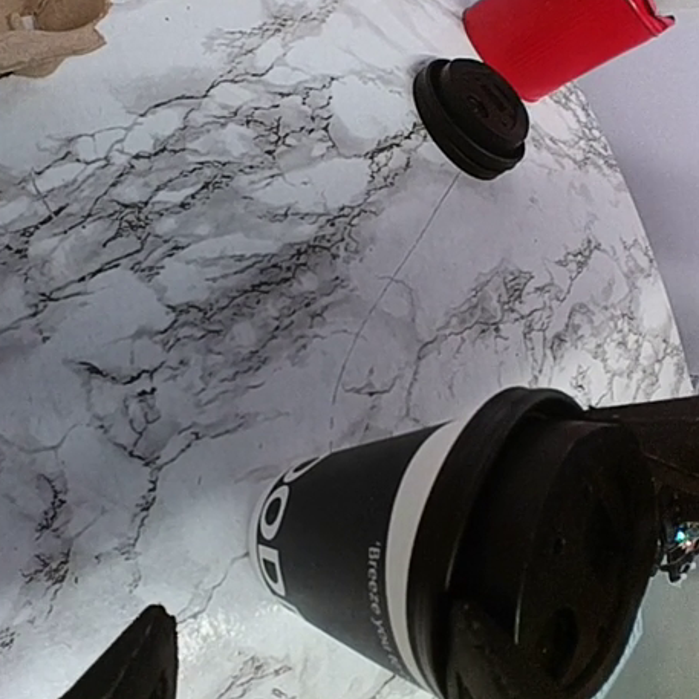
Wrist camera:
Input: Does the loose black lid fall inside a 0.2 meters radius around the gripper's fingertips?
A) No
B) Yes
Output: A
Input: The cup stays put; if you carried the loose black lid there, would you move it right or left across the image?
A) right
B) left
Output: B
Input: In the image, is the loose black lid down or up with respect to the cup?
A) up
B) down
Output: A
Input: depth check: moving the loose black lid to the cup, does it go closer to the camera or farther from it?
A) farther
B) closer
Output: B
